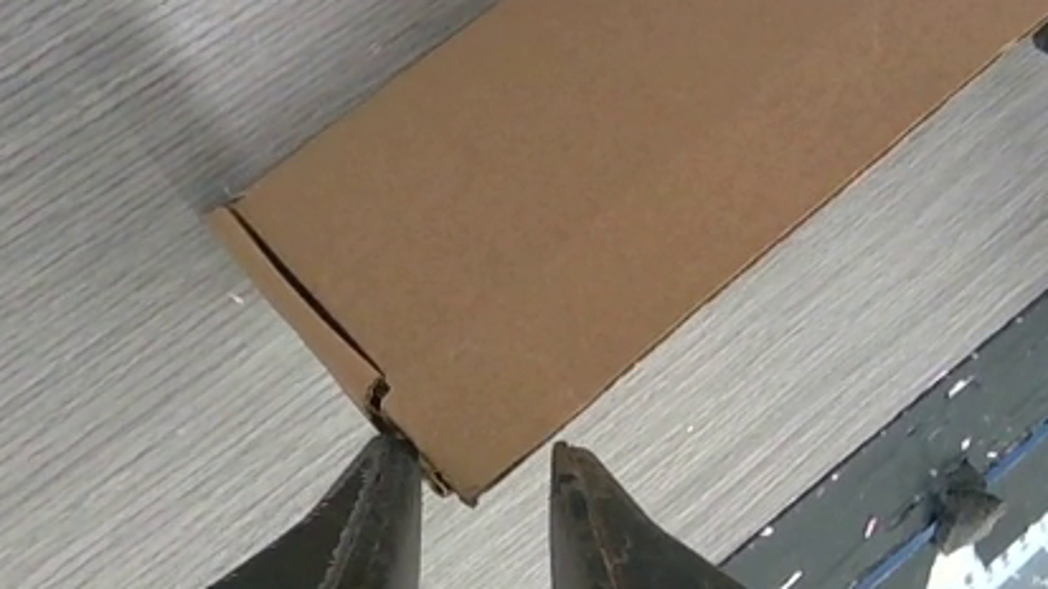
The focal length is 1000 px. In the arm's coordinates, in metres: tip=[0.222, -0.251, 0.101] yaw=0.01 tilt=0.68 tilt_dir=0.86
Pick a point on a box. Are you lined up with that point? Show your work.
Box: pixel (516, 217)
Going straight down, the gripper lands at: (301, 286)
Gap right in the picture ≈ 0.016 m
Gap up in the picture ≈ 0.031 m
Picture right, in the arm's axes = (cos(yaw), sin(yaw)) = (cos(0.01), sin(0.01)) = (1.000, 0.010)
Picture up, in the arm's axes = (-sin(yaw), cos(yaw)) = (-0.010, 1.000)
Move = gap right × picture right + gap up × picture up = 0.016 × (1.000, 0.010) + 0.031 × (-0.010, 1.000) = (0.016, 0.031) m
Goal = tip + move = (0.222, -0.251) + (0.016, 0.031) = (0.238, -0.220) m
Length of the move = √(0.016² + 0.031²) = 0.035 m
Lined up (within 0.02 m)? 0.035 ≥ 0.02, so no
